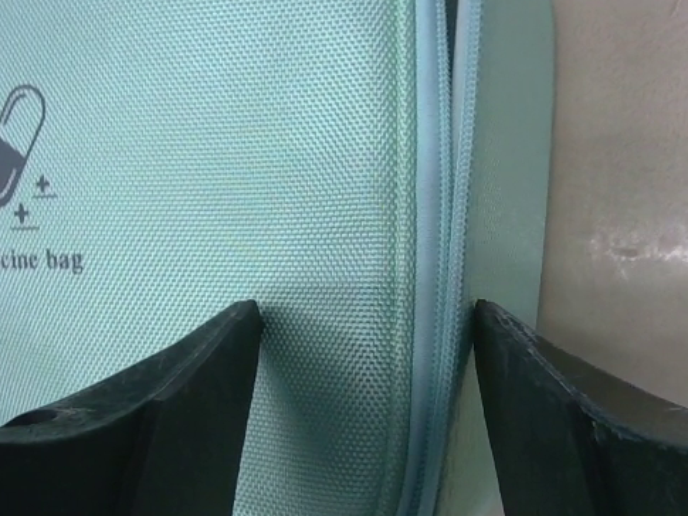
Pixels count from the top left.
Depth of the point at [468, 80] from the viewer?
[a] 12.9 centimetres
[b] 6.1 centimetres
a
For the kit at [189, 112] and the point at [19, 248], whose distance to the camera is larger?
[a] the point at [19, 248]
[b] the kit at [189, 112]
a
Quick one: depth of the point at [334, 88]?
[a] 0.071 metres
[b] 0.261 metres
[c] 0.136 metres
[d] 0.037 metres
c
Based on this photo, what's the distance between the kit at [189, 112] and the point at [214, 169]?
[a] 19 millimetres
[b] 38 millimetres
a
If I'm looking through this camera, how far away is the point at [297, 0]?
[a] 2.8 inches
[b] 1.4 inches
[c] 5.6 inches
c
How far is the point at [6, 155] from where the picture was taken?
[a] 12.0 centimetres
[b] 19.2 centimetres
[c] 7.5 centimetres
b
